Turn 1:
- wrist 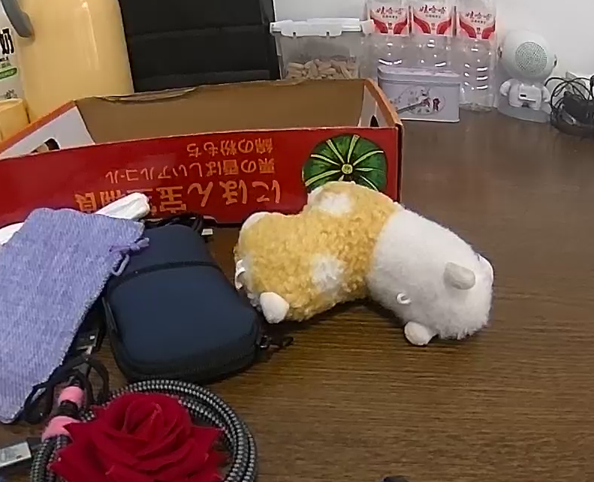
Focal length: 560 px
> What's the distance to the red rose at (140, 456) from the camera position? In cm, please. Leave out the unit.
17.6
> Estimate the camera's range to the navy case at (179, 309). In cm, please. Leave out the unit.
26.7
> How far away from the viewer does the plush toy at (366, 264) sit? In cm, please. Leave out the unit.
29.5
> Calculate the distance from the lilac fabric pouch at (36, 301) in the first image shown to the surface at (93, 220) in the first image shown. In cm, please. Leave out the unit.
6.3
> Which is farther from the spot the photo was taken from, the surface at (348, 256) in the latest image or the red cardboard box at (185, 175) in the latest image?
red cardboard box at (185, 175) in the latest image
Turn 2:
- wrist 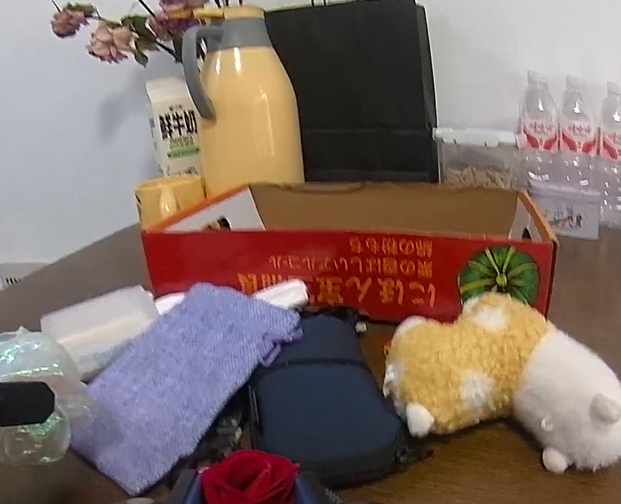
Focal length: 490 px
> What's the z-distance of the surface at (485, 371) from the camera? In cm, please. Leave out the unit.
22.8
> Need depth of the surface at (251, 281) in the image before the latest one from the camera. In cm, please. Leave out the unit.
28.2
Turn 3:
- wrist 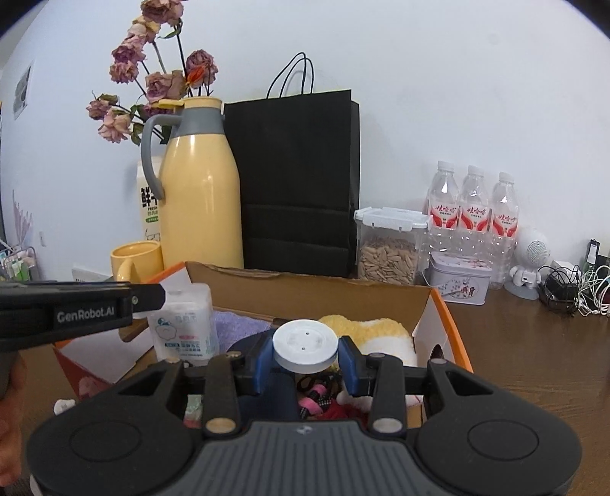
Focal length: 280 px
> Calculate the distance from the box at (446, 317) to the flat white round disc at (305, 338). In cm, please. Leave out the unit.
16.4
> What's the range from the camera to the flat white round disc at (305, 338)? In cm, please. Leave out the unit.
13.4
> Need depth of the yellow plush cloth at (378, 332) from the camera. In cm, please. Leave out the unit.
23.4
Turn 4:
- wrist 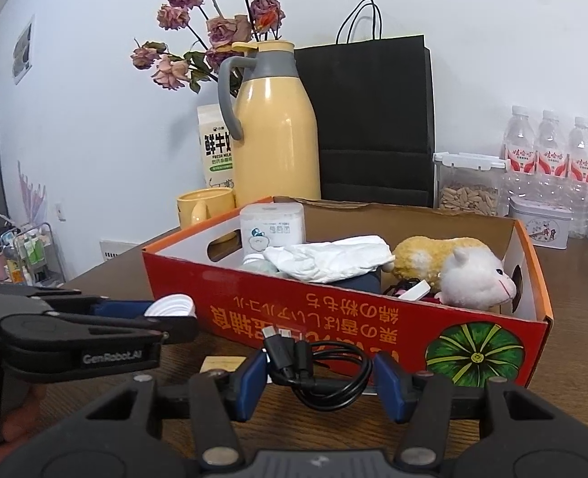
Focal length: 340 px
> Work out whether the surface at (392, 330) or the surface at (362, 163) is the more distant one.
surface at (362, 163)
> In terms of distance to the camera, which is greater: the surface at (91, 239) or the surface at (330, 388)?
surface at (91, 239)
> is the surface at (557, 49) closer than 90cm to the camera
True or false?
true
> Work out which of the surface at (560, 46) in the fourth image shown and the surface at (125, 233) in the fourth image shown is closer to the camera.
surface at (560, 46) in the fourth image shown
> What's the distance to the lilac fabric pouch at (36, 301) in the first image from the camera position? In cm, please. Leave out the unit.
29.2
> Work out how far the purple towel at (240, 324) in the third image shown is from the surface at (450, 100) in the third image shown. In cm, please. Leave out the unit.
54.1
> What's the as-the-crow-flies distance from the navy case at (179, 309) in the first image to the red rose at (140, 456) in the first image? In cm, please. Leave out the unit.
10.0
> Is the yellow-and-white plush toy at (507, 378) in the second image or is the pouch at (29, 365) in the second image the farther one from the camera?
yellow-and-white plush toy
